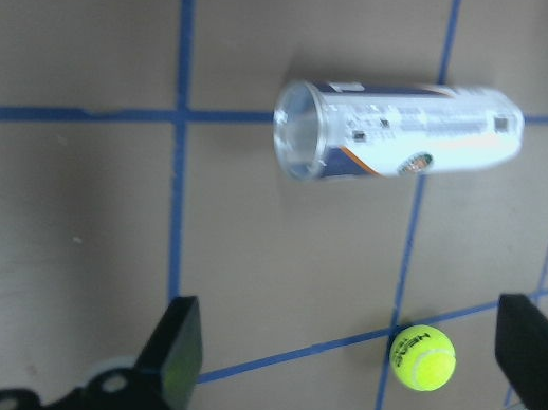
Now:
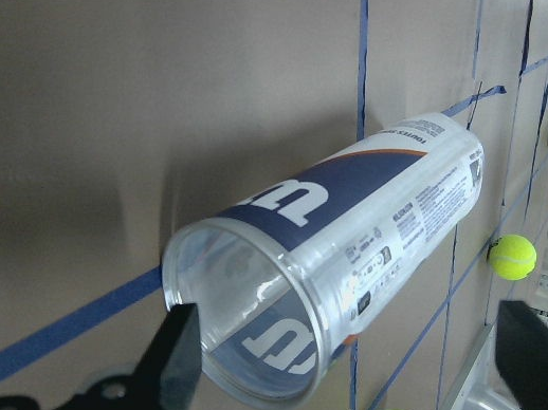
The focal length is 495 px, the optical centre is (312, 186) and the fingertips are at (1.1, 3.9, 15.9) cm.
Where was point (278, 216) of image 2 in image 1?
[328, 85]
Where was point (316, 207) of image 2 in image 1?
[353, 90]
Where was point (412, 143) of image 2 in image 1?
[448, 92]
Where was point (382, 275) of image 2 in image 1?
[379, 133]
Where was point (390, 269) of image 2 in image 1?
[387, 135]
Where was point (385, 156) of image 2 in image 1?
[419, 89]
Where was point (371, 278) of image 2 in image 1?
[369, 129]
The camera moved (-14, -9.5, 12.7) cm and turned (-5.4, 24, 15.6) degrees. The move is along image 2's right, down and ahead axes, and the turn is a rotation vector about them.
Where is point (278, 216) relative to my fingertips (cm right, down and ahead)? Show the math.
Same point in image 1: (328, 85)
Lens distortion: small
With the camera's turn undone = (328, 85) rotated by (5.4, -24, -15.6) degrees = (71, 53)
Parallax in x = 71 - 278 = -207 px
Pixels from centre = 71 - 312 = -241 px
Depth = (focal length * move right - pixels from centre * move ahead) / parallax = (495 * (-14) - (-241) * 12.7) / (-207) = (-6930 - (-3060.7)) / (-207) = -3869.3 / (-207) = 18.7 cm
Right of the camera = (x - centre x) * depth / focal length = (278 - 312) * 18.7 / 495 = -1.3 cm
Down from the camera = (y - centre y) * depth / focal length = (216 - 186) * 18.7 / 495 = 1.1 cm
From the fingertips = (right, down, depth) - fingertips = (-1.3, 1.1, 18.7) - (1.1, 3.9, 15.9) = (-2.4, -2.8, 2.8) cm
Would closing now pinch that exact spot? no
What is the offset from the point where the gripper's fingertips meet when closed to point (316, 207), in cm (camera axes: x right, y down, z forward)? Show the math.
Same point in image 1: (353, 90)
Lens distortion: small
With the camera's turn undone = (353, 90) rotated by (5.4, -24, -15.6) degrees = (102, 54)
Parallax in x = 102 - 316 = -214 px
Pixels from centre = 102 - 312 = -210 px
Depth = (focal length * move right - pixels from centre * move ahead) / parallax = (495 * (-14) - (-210) * 12.7) / (-214) = (-6930 - (-2667)) / (-214) = -4263 / (-214) = 19.9 cm
Right of the camera = (x - centre x) * depth / focal length = (316 - 312) * 19.9 / 495 = 0.2 cm
Down from the camera = (y - centre y) * depth / focal length = (207 - 186) * 19.9 / 495 = 0.8 cm
From the fingertips = (right, down, depth) - fingertips = (0.2, 0.8, 19.9) - (1.1, 3.9, 15.9) = (-0.9, -3.1, 4.0) cm
Would closing now pinch that exact spot? no
